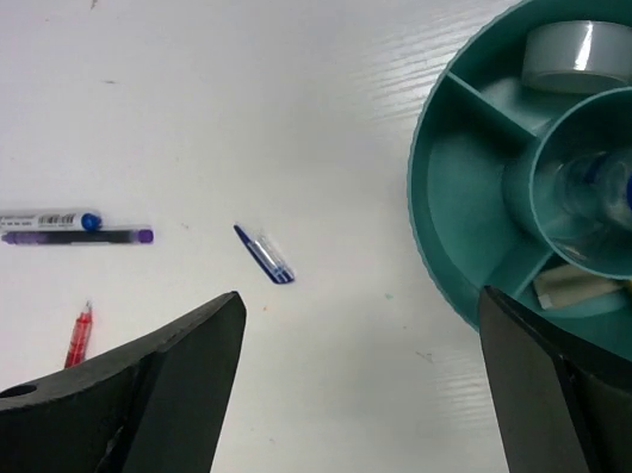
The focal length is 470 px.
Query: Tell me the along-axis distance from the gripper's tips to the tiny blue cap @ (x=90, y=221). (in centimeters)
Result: 12.8
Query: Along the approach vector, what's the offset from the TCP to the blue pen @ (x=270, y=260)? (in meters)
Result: 0.100
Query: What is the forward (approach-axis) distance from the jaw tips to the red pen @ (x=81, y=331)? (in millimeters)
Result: 79
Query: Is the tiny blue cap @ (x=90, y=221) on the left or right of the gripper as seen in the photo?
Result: left
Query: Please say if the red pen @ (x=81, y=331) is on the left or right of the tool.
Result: left
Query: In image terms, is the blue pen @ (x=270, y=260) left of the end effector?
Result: yes
